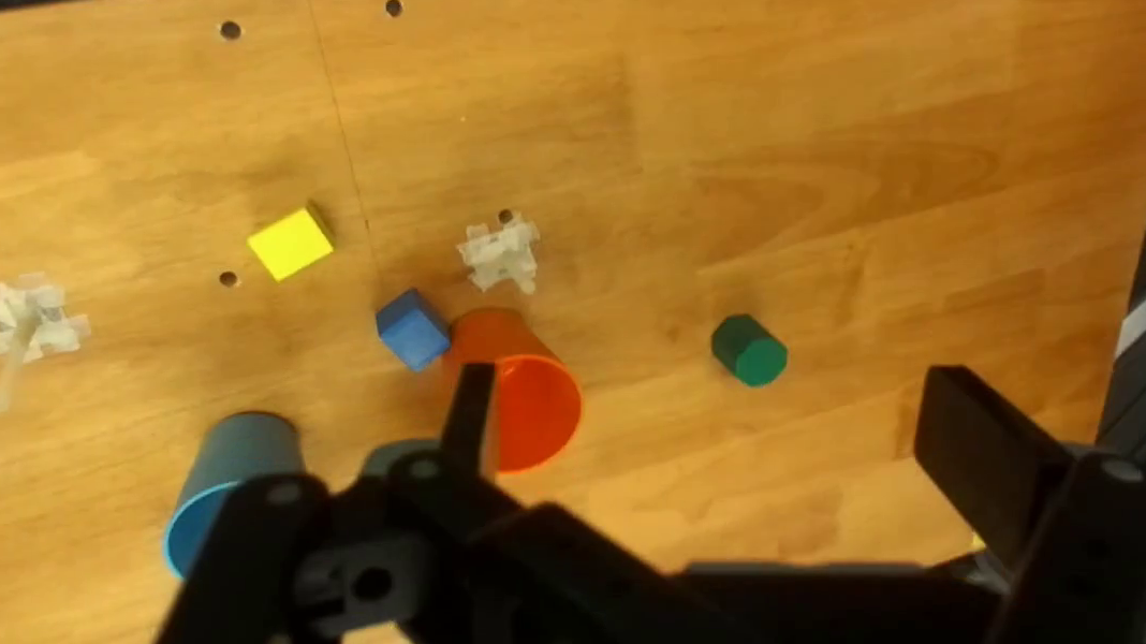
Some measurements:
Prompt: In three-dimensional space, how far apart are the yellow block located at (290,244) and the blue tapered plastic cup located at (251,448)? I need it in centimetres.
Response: 11.8 centimetres.

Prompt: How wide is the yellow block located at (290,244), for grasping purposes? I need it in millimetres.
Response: 37 millimetres.

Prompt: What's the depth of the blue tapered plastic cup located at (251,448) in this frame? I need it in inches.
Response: 17.1 inches.

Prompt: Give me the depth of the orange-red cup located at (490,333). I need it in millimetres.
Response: 450 millimetres.

